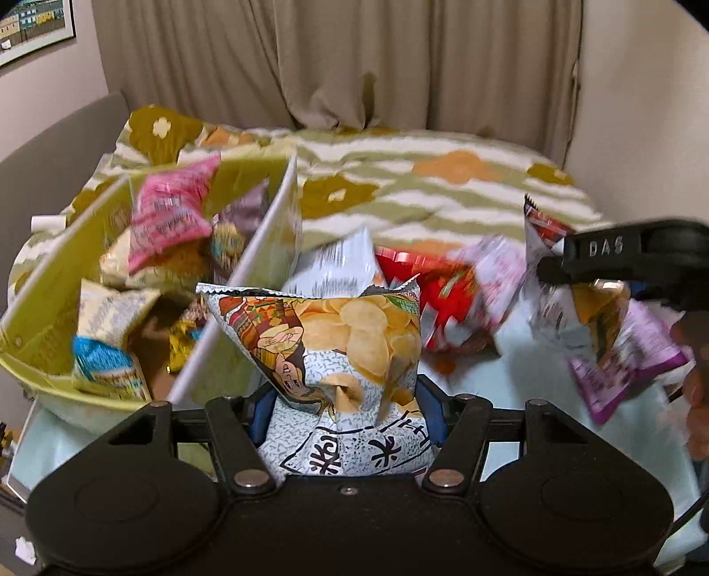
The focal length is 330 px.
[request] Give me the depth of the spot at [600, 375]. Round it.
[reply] Estimated at 24 cm.
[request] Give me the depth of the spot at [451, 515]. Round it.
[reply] Estimated at 5 cm.
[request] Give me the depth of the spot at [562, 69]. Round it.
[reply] Estimated at 87 cm.
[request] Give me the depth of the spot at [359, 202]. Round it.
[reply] Estimated at 80 cm.
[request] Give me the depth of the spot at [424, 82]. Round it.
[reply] Estimated at 108 cm.
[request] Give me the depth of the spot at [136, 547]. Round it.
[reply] Estimated at 3 cm.
